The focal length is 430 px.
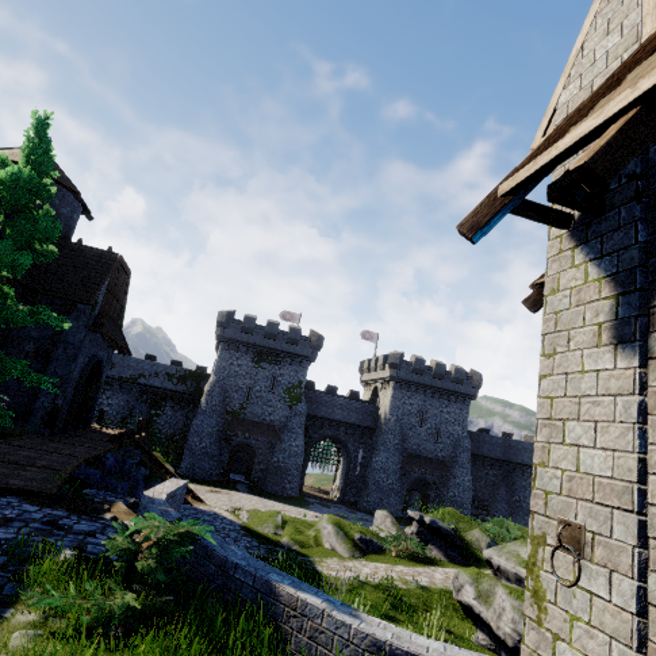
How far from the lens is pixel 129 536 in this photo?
5718 millimetres

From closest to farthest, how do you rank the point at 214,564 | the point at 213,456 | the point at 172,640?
the point at 172,640 → the point at 214,564 → the point at 213,456

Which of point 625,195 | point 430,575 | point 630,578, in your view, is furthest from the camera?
point 430,575

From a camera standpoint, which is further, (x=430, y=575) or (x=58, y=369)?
(x=58, y=369)

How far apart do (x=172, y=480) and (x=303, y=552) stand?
8030 millimetres

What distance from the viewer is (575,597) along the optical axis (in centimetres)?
313

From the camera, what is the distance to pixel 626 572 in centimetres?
284

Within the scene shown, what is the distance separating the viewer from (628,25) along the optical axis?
386 cm

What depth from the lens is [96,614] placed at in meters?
4.73

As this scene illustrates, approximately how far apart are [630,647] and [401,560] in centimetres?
1663

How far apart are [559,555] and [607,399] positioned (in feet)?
3.91

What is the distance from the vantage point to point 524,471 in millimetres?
51606

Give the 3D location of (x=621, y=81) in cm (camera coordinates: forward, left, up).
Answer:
(348, -229, 194)

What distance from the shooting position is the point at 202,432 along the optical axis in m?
42.8

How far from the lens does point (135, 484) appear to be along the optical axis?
16307mm

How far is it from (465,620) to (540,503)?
41.4 feet

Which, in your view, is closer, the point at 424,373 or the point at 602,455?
the point at 602,455

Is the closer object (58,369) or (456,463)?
(58,369)

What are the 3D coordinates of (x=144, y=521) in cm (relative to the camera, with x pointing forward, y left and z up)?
(514, 222, -231)

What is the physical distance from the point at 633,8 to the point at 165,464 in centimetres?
2548

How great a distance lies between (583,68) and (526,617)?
16.1ft

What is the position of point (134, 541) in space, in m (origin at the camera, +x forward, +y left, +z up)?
(5.65, 2.56, -2.80)

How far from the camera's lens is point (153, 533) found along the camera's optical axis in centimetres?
533
